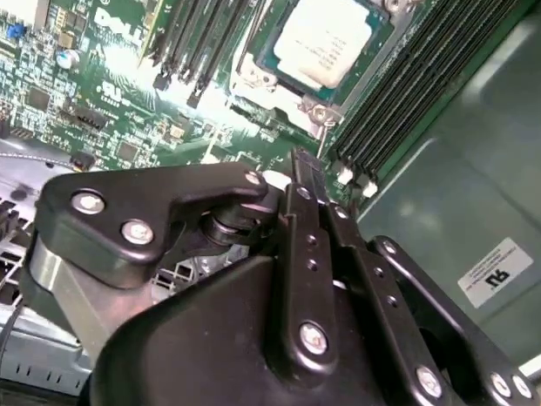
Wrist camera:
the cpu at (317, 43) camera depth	18.6 cm
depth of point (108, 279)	7.1 cm
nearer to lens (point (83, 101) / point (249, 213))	point (249, 213)
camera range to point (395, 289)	9.5 cm
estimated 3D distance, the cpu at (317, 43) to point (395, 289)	14.4 cm
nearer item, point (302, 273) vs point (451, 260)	point (302, 273)
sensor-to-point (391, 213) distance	21.5 cm
